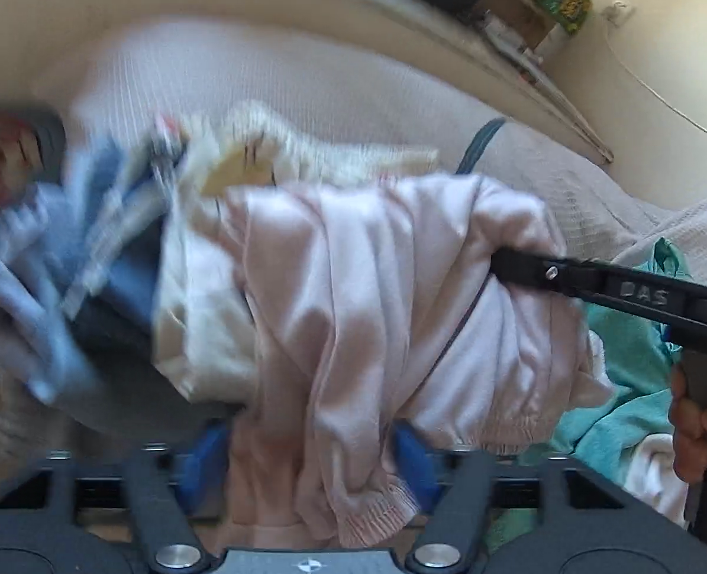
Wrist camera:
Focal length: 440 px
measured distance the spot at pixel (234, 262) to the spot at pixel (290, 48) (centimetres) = 34.2
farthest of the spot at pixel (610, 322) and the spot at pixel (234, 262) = spot at pixel (610, 322)
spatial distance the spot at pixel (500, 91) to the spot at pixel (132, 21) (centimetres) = 57.4
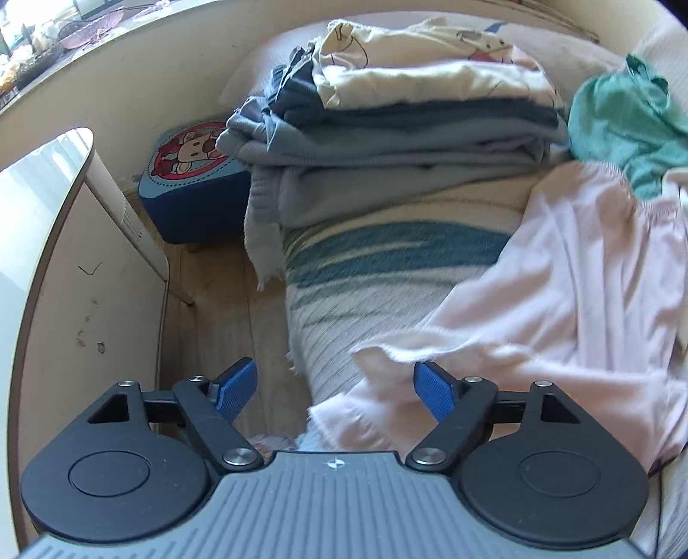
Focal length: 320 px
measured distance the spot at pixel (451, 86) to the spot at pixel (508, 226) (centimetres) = 12.2
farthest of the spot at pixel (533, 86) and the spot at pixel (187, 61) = spot at pixel (187, 61)
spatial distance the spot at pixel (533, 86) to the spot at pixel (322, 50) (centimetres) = 19.5
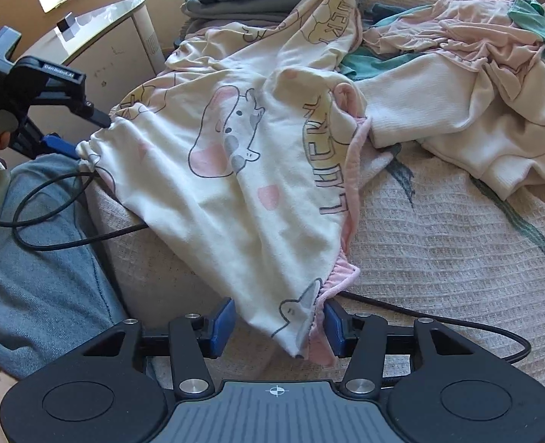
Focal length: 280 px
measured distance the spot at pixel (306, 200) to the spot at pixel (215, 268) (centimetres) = 7.8
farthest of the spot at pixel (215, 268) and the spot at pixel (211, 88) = spot at pixel (211, 88)
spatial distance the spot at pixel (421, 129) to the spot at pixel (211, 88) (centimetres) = 21.5
